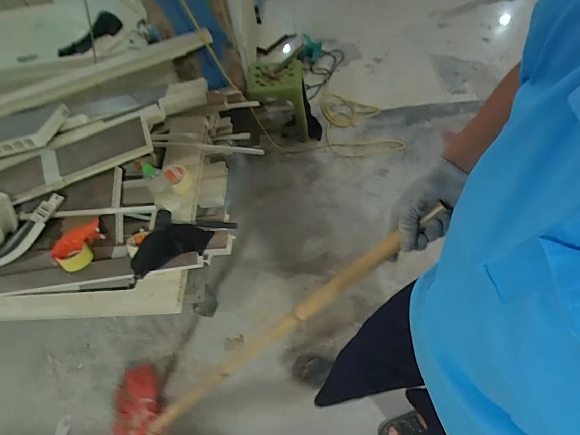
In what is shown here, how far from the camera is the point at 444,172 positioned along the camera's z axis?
0.45 m

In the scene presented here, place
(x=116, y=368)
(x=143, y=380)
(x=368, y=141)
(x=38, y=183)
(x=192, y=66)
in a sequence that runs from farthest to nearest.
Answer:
(x=368, y=141), (x=192, y=66), (x=116, y=368), (x=143, y=380), (x=38, y=183)

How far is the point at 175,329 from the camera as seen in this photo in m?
1.33

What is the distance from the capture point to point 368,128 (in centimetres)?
170.5

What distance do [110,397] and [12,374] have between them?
0.39 m

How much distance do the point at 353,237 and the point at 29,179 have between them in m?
1.17

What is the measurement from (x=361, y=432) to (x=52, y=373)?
1124 mm

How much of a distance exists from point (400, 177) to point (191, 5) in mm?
1083

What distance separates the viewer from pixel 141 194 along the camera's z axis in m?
1.24

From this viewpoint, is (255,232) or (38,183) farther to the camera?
(255,232)

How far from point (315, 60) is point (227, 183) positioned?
3.067 ft

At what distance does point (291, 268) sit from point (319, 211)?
11.48 inches

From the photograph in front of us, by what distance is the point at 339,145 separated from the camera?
5.430 feet

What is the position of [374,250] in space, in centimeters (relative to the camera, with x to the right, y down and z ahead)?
(12.8, 5.0, 52.6)

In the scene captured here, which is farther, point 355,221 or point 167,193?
point 355,221

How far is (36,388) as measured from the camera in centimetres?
126.5

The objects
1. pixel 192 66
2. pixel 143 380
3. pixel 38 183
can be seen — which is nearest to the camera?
pixel 38 183

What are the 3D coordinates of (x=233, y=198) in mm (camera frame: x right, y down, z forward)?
(-207, -68, 1286)

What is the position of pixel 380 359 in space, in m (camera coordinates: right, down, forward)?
(0.197, 0.309, 0.757)

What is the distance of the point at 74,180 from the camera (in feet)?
3.43

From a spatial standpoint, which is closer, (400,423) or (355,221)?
(400,423)

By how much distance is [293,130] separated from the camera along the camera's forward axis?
5.676 feet

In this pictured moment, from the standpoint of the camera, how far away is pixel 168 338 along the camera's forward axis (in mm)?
1318
